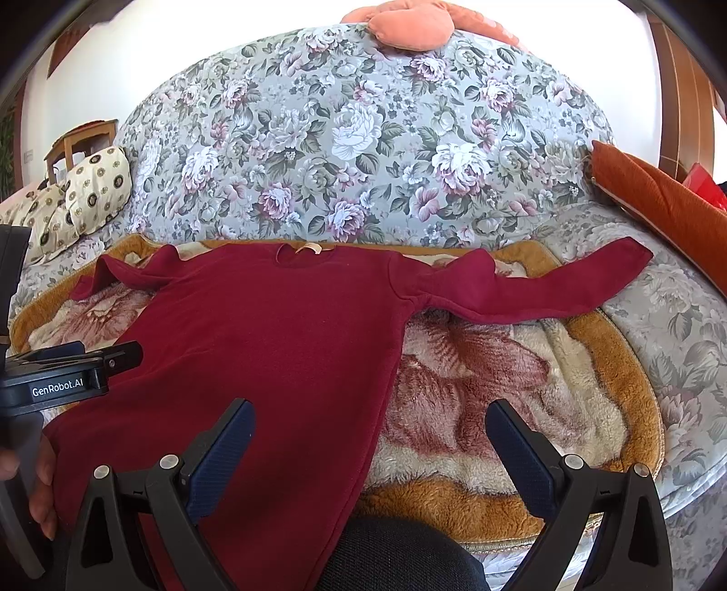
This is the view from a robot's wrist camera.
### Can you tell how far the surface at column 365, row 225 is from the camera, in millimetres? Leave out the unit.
514

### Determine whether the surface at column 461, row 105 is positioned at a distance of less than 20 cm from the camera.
no

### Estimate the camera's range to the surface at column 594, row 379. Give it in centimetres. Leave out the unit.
19.9

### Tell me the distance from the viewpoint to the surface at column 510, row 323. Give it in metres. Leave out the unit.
0.280

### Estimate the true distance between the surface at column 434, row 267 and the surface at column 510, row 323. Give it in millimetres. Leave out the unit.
151

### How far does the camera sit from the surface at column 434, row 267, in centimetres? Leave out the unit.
39.3

